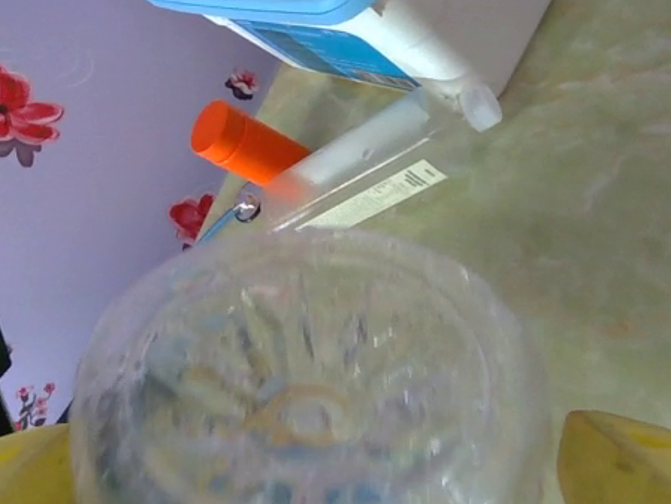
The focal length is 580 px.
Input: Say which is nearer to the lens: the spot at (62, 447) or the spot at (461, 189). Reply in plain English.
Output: The spot at (62, 447), it seems.
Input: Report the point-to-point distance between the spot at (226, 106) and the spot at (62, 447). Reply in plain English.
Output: Estimated: 425 mm.
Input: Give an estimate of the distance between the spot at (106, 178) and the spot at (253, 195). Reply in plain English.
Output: It comes to 179 mm.
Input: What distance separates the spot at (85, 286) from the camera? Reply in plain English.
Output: Depth: 662 mm.
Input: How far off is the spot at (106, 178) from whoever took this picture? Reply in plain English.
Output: It's about 638 mm away.
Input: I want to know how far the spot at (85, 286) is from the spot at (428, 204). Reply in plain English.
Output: Looks like 424 mm.
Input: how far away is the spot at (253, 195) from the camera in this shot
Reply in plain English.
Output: Estimated at 592 mm.
